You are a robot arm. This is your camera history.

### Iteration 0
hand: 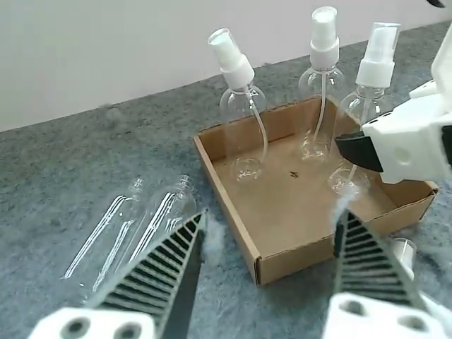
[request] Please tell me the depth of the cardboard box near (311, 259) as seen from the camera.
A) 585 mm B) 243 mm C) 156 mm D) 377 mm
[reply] B
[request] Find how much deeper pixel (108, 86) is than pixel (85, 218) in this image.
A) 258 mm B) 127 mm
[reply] B
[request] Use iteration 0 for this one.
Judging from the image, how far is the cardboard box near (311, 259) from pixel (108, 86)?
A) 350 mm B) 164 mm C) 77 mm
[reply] A

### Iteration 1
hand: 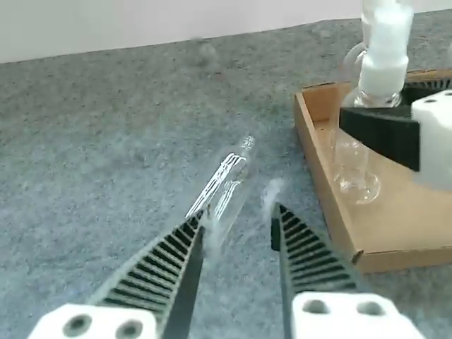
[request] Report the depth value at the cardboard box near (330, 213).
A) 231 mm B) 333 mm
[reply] A
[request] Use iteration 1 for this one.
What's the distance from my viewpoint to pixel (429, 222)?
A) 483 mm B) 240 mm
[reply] B
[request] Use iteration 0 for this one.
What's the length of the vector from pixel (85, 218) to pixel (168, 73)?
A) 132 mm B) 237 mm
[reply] B
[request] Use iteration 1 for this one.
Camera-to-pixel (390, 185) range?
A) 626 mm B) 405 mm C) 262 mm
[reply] C
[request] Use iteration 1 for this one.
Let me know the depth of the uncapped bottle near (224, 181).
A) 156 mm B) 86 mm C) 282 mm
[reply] C
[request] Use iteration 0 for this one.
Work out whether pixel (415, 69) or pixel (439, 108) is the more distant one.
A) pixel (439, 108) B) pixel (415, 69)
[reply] B
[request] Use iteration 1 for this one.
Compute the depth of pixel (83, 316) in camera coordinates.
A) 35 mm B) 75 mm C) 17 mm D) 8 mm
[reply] B
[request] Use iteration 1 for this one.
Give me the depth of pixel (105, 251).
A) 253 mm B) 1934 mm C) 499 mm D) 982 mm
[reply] A
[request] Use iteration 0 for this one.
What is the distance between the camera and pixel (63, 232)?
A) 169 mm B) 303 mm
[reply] B
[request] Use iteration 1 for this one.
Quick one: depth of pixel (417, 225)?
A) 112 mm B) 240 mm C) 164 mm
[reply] B
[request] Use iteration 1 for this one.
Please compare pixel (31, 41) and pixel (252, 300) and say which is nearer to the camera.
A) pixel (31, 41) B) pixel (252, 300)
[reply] B
